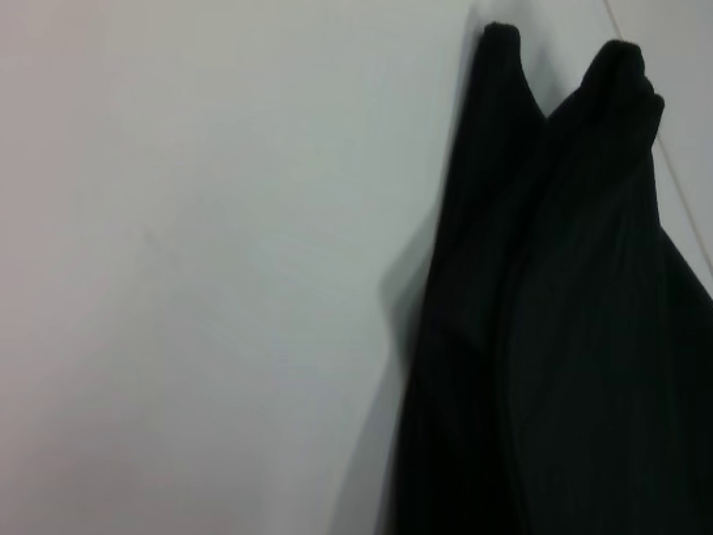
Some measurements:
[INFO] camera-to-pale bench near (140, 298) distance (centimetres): 13
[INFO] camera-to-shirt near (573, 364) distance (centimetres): 25
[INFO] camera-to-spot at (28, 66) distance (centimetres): 12
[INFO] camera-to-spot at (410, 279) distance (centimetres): 20
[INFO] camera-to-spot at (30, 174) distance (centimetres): 12
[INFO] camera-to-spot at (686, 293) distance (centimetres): 35
